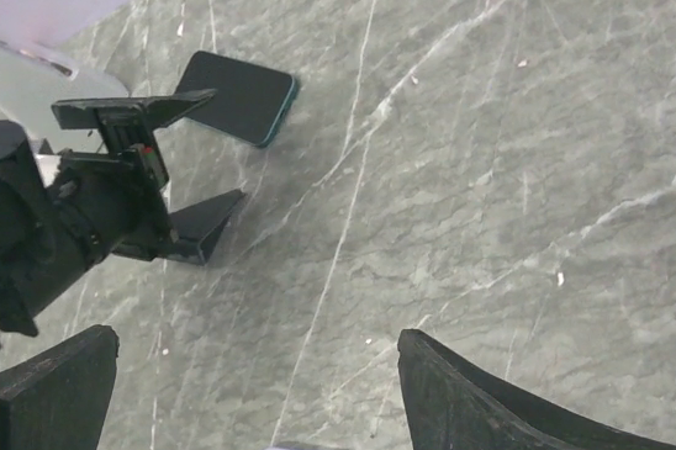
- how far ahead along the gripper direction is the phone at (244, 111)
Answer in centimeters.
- Roughly 34.9 centimeters
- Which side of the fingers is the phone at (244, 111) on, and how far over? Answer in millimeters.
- Left 24 millimeters
